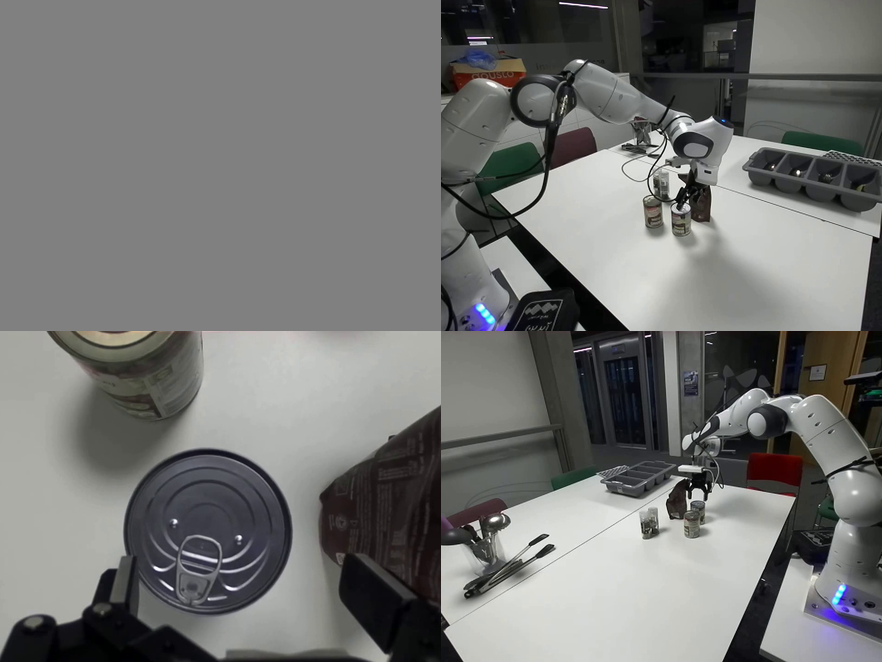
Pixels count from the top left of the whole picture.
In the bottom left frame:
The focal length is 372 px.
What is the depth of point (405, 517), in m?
0.177
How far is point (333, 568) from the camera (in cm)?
25.9
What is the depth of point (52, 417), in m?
0.278
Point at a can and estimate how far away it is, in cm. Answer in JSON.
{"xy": [209, 506], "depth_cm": 16.6}
